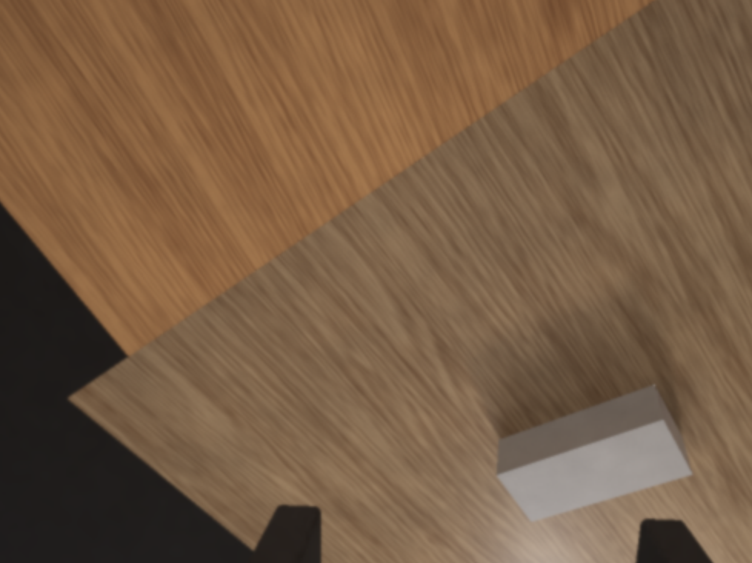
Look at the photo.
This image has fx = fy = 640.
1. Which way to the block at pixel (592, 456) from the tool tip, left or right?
My answer: right.
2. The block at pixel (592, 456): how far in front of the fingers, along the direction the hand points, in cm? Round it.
Around 16 cm to go.
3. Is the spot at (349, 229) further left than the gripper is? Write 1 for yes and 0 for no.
1
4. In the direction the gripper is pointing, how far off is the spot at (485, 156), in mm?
138 mm or so.
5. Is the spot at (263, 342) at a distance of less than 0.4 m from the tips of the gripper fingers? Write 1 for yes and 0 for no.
1
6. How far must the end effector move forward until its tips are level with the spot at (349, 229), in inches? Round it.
Around 6 in to go.
